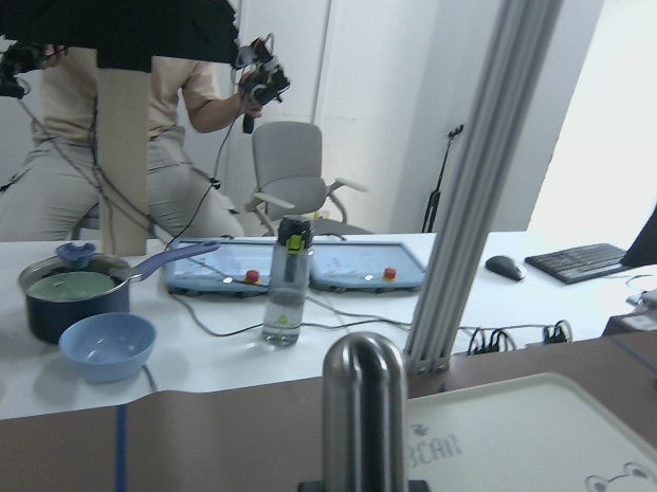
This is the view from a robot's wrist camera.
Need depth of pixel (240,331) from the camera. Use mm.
797mm.

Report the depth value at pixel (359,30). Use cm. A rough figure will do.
245cm.

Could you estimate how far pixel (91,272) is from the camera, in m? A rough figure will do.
0.80m.

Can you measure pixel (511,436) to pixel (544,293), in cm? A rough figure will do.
55cm.

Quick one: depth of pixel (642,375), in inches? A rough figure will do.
26in.

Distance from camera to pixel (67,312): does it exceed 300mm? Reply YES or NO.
YES.

